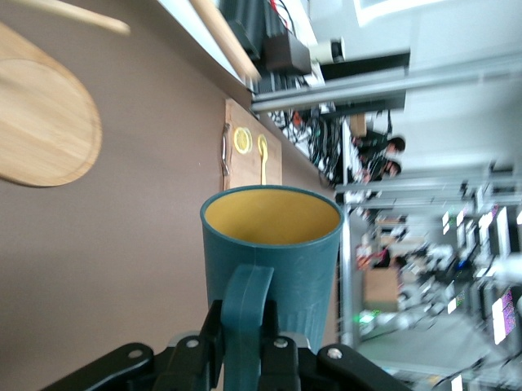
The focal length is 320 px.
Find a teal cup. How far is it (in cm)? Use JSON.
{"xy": [271, 236], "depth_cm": 21.7}
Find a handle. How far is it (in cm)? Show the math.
Location: (247, 288)
Opposite edges: (223, 325), (259, 330)
Span in the image = sqrt((259 - 223)^2 + (330 - 325)^2) = 36 px
Physical span ≈ 1.6 cm
Depth = focal length * physical span / span in the image = 320 * 1.6 / 36 = 14.2 cm
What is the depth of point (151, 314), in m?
0.464
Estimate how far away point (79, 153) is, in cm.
36.0
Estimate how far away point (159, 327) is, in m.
0.477
